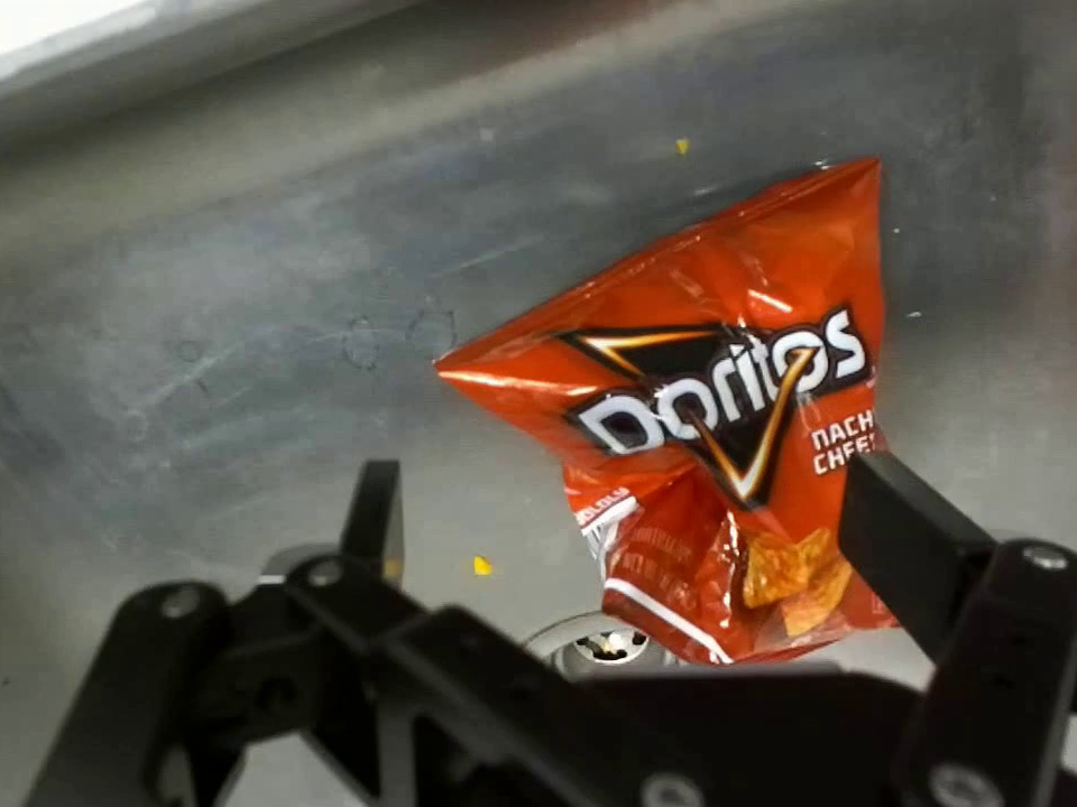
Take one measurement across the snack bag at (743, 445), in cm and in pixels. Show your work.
Actual size ~ 12.8 cm
Endpoints: (649, 247), (835, 637)
Apparent size = sqrt((835 - 649)**2 + (637 - 247)**2) = 432 px
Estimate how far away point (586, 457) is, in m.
0.227
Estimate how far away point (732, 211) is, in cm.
23.1
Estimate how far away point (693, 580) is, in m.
0.241
